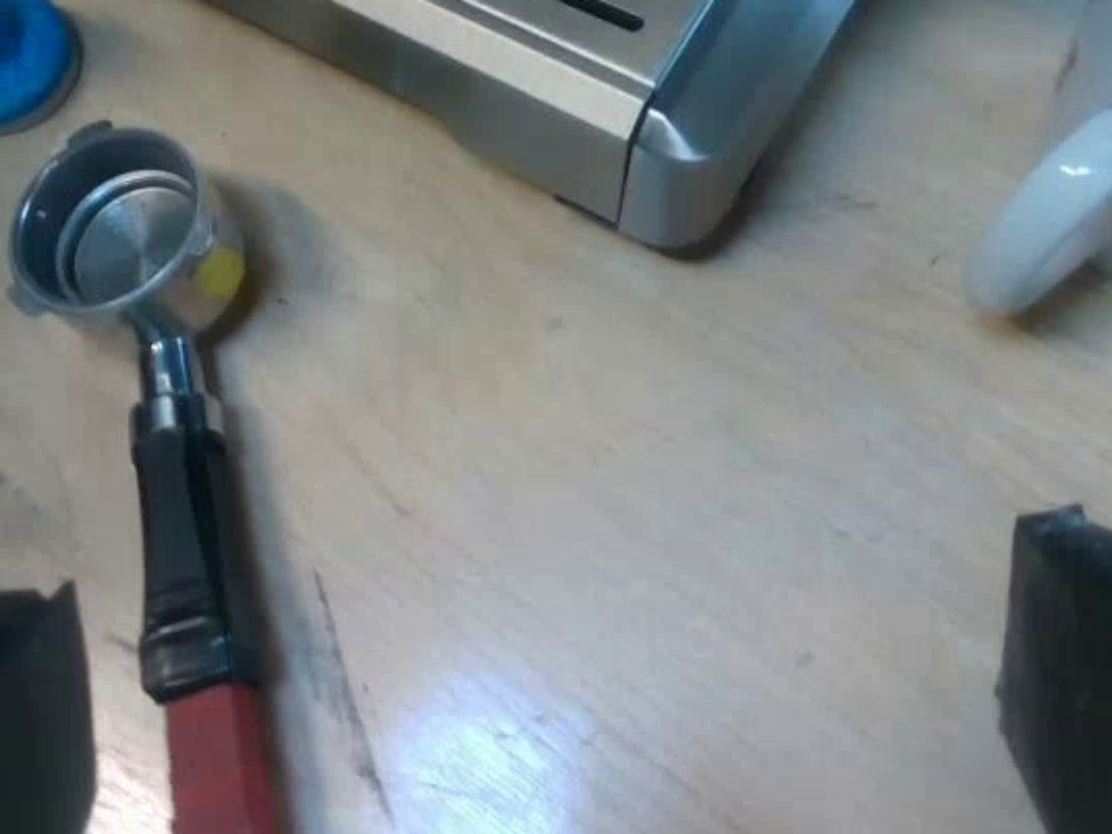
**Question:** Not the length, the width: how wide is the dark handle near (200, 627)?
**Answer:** 1 in.

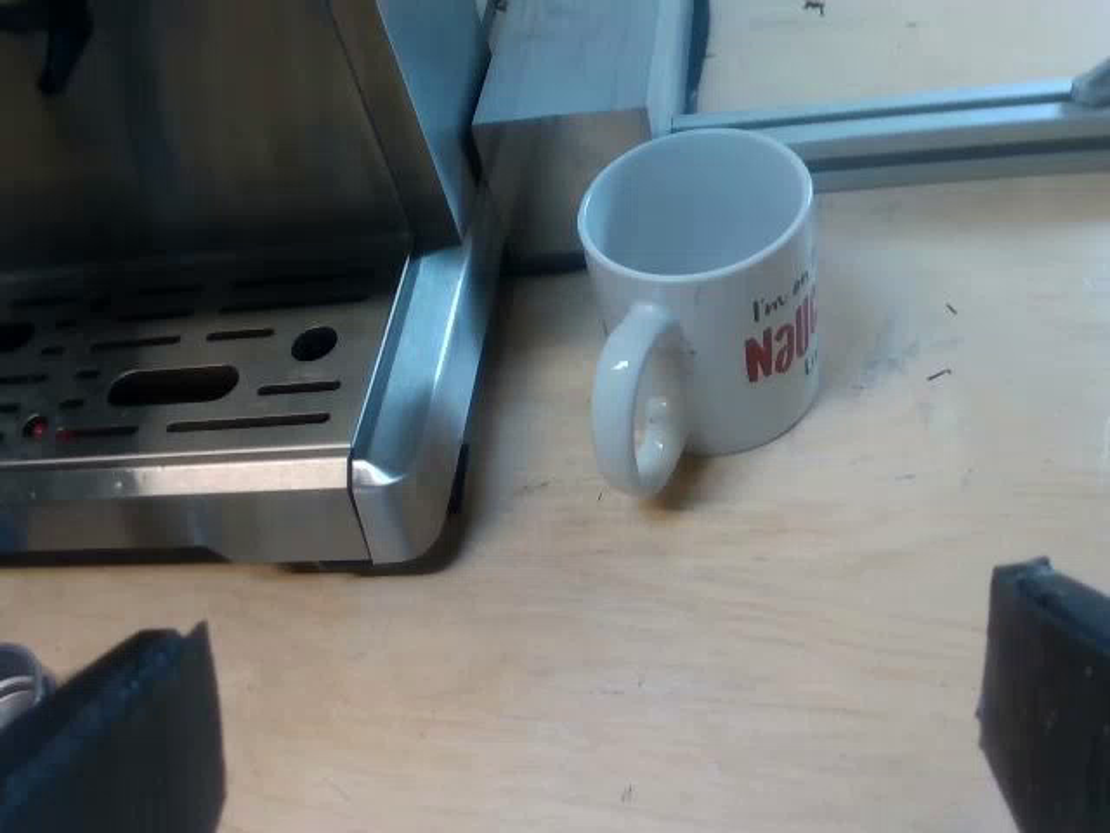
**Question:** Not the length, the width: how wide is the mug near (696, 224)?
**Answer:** 3 in.

